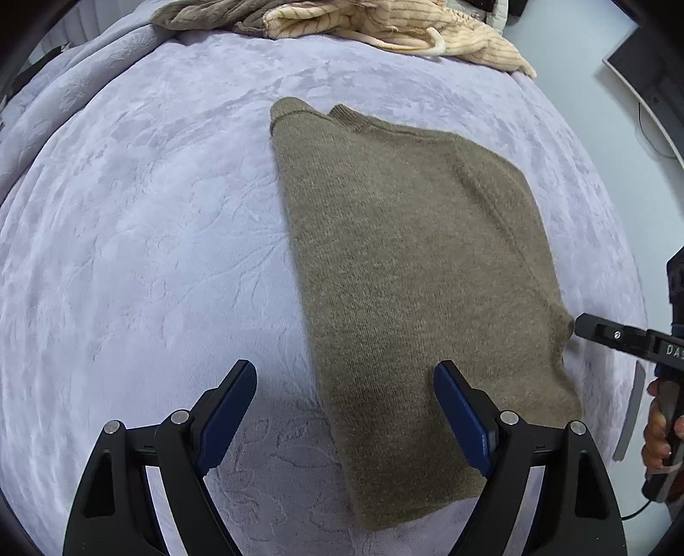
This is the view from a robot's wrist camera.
With the point at (339, 282) as zero, what's the depth of the point at (512, 239)? Answer in cm.
3.7 cm.
Which is farther away in this picture, the point at (397, 412) or the point at (559, 197)?
The point at (559, 197).
From this vantage point, how far off is the point at (335, 316)? Answer in cm.
11.9 cm.
The point at (346, 447) closer than 8 cm to the lens?
No.
